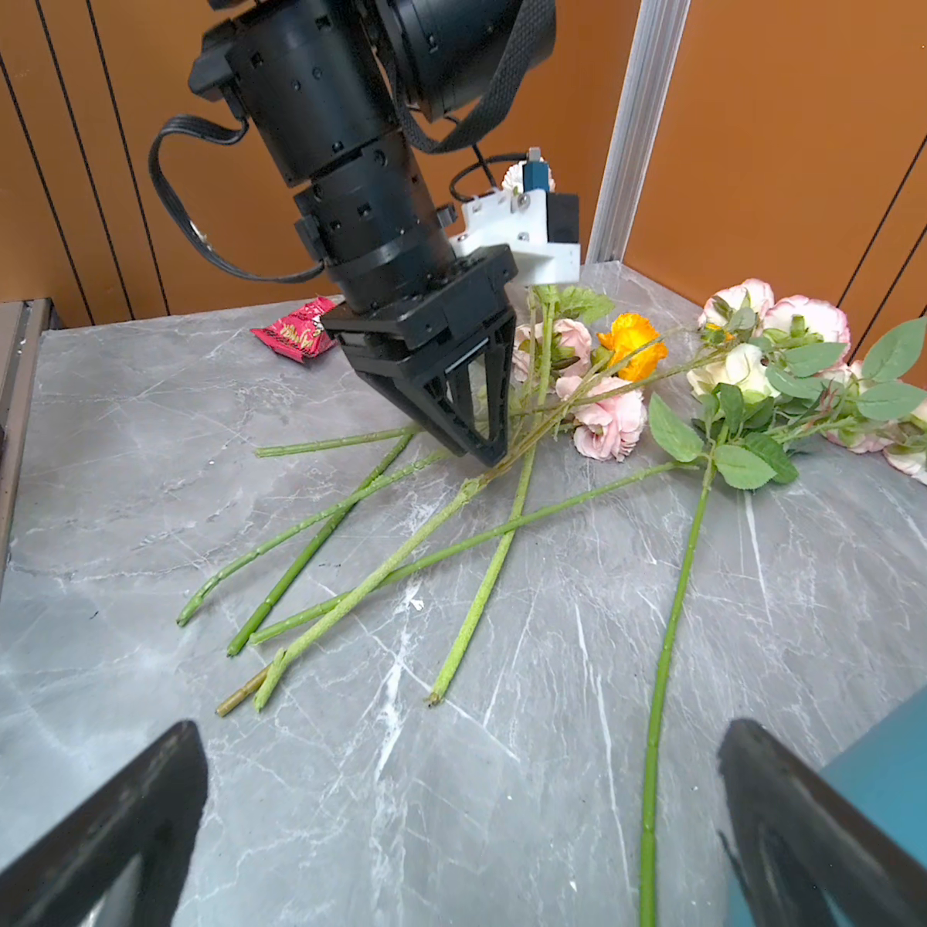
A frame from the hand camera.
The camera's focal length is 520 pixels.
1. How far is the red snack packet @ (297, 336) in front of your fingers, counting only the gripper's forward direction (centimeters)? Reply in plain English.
The axial distance from the jaws to the red snack packet @ (297, 336) is 41.9 cm.
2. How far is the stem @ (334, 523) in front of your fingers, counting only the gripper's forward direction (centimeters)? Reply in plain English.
The axial distance from the jaws to the stem @ (334, 523) is 21.0 cm.
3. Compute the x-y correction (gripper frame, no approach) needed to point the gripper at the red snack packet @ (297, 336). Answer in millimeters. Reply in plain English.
To center the red snack packet @ (297, 336) on the tool axis, the gripper moves 148 mm to the left and 44 mm down.
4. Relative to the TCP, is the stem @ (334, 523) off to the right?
nope
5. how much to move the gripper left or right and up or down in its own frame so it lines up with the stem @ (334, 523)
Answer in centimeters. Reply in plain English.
The sideways and vertical offset from the gripper's axis to the stem @ (334, 523) is 7.7 cm to the left and 9.8 cm down.
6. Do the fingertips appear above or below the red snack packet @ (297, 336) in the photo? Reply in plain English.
In the photo, the fingertips are below the red snack packet @ (297, 336).
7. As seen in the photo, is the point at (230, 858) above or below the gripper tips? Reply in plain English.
The point at (230, 858) appears below the gripper tips in the photo.
